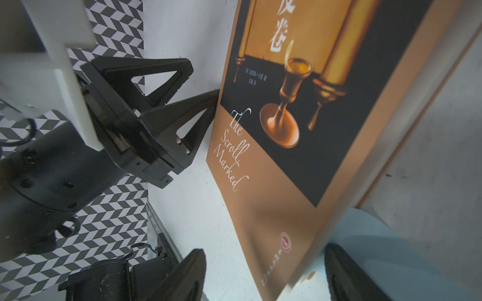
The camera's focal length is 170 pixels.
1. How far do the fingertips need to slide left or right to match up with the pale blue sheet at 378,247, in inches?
Right 2.4 inches
